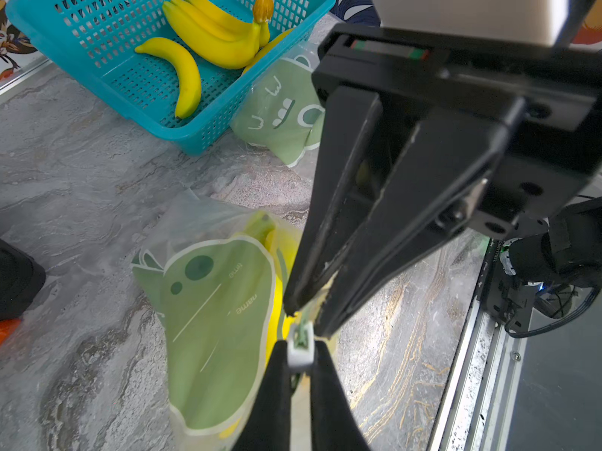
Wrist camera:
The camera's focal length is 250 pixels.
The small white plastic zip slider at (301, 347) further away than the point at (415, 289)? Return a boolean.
False

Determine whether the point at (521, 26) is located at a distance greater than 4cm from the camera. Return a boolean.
True

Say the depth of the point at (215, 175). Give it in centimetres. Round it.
37

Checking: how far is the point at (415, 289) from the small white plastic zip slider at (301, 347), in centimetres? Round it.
33

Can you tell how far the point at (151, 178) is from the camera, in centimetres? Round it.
35

